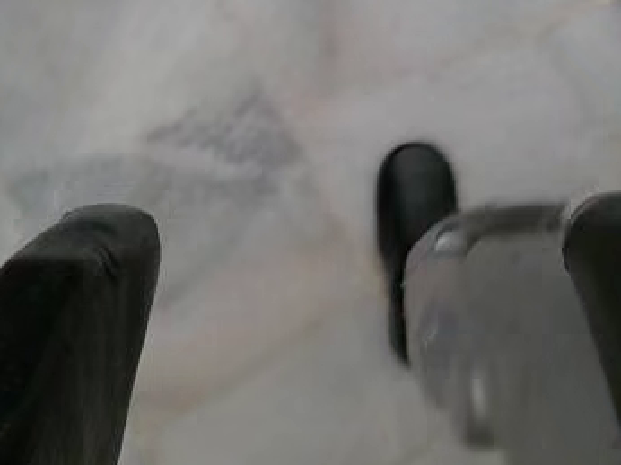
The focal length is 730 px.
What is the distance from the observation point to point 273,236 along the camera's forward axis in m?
0.619

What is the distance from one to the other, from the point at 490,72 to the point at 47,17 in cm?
37.3

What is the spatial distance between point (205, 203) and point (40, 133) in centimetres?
15.3

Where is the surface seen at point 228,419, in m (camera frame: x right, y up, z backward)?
(-0.070, -0.159, -0.635)

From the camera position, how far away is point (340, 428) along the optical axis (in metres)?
0.633

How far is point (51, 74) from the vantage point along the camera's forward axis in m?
0.611

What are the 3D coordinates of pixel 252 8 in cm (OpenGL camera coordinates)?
(-4.9, 18.7, -59.4)

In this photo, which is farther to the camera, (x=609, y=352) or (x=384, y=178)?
(x=384, y=178)

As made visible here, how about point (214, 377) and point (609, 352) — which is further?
point (214, 377)

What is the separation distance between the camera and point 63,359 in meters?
0.065

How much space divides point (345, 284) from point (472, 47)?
0.223 metres

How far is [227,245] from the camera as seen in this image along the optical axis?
2.040 feet

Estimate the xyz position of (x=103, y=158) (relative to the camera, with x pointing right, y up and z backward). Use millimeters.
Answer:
(-177, 63, -619)

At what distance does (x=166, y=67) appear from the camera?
605mm

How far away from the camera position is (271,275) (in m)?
0.622

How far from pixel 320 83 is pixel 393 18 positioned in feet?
0.262

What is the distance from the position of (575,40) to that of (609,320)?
1.783ft

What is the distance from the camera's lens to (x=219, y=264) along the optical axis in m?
0.625

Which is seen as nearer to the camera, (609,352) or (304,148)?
(609,352)

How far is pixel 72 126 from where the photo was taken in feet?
2.022

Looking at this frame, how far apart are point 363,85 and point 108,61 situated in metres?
0.216
